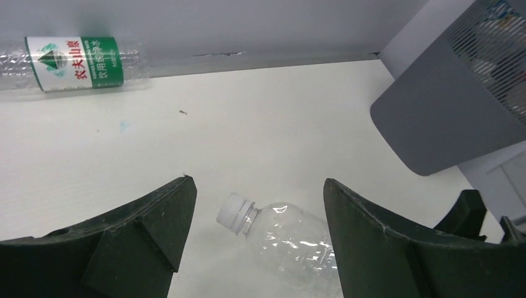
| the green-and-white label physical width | 2.4 in. |
